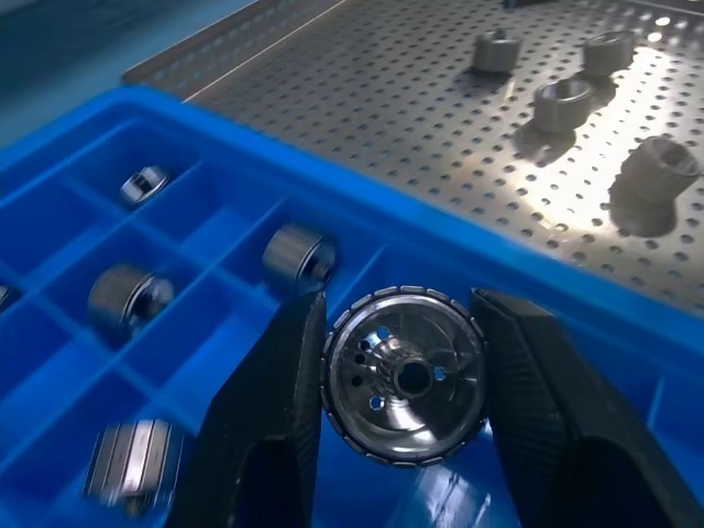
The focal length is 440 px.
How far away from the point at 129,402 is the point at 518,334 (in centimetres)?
15.7

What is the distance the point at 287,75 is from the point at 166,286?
0.239 m

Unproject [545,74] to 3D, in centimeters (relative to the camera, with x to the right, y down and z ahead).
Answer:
(15.6, -15.6, 34.7)

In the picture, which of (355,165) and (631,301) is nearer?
(631,301)

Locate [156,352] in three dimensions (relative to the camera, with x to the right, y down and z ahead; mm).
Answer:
(-81, 36, 178)

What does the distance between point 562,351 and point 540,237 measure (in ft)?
0.613

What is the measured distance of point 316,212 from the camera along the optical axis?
0.202m

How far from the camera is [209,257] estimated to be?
228mm

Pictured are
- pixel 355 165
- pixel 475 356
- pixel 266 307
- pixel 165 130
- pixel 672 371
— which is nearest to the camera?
pixel 475 356

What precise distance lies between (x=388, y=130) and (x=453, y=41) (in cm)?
14.5

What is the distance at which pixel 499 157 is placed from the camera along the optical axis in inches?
11.25

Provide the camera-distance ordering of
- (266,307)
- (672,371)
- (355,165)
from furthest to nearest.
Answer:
(355,165), (266,307), (672,371)

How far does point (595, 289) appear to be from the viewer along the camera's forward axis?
0.146 metres

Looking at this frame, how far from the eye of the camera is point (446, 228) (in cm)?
16.8

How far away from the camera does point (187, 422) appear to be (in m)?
0.152

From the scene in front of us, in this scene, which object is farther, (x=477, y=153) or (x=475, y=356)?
(x=477, y=153)

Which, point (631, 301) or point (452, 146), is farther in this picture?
point (452, 146)

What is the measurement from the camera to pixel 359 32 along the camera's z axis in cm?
40.4

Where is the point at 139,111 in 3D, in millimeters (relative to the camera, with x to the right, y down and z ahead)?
(-119, -86, 239)

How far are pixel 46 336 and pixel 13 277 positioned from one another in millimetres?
37

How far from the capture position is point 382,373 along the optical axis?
0.299 feet

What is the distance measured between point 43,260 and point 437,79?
11.85 inches

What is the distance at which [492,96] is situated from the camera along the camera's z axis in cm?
33.0
